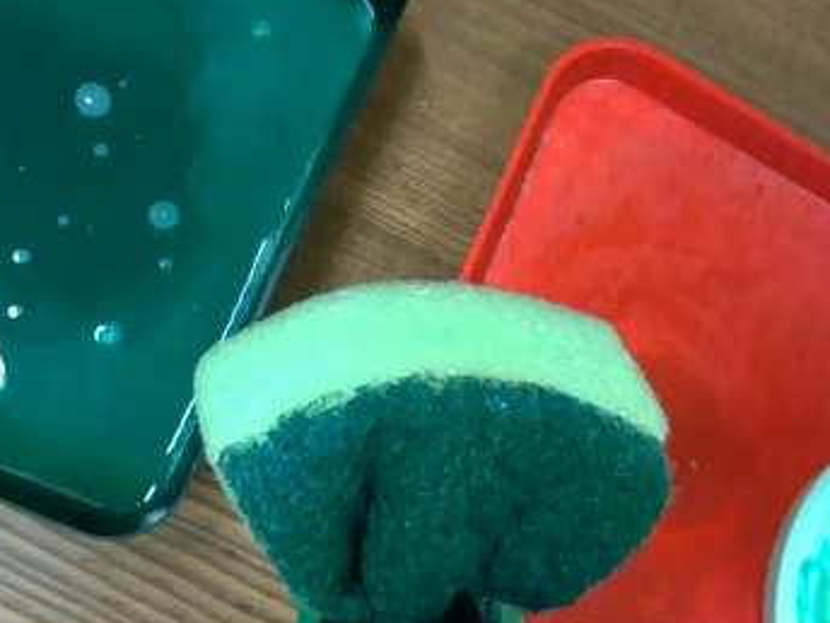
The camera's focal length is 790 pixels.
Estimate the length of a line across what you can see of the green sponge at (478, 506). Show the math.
Physical size ≈ 4.3 cm
Opposite edges: (291, 589), (664, 425)
Size in pixels = √((664 - 291)² + (589 - 425)²) = 407 px
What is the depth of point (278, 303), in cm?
32.9
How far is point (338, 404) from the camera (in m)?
0.071
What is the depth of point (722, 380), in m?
0.374
